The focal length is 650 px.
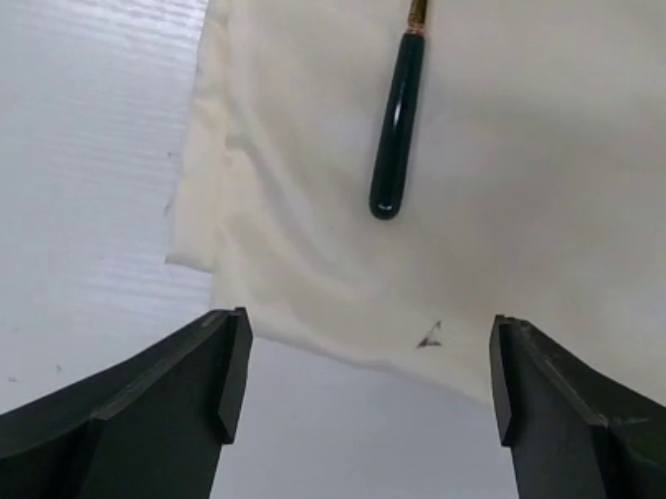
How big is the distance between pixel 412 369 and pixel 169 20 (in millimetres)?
190

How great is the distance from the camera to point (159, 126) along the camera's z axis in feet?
1.003

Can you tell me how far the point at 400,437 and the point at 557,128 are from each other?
0.183 meters

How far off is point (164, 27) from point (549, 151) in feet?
0.590

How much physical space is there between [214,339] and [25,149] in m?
0.224

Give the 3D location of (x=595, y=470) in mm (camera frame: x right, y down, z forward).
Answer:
(32, 27, 76)

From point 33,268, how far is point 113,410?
27.0 cm

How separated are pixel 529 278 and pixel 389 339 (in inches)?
2.94

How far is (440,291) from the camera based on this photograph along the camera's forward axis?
0.314 metres

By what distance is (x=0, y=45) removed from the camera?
299 millimetres

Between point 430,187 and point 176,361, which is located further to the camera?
point 430,187

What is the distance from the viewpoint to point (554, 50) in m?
0.277

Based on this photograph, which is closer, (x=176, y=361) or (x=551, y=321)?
(x=176, y=361)

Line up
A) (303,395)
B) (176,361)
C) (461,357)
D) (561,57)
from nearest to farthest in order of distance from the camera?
(176,361) → (561,57) → (461,357) → (303,395)

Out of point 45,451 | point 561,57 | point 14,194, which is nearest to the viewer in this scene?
point 45,451

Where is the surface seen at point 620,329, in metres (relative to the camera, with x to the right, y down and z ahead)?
(0.144, 0.040, 0.313)

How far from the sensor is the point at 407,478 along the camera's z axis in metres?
0.363

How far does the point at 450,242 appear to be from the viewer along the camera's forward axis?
0.307 m

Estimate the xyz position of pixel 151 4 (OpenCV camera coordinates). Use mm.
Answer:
(-78, -106, 288)

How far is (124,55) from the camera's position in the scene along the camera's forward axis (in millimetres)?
296

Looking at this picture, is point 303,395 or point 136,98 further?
point 303,395

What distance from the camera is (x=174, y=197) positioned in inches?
12.44

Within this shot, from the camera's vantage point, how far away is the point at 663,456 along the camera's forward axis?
0.219 feet
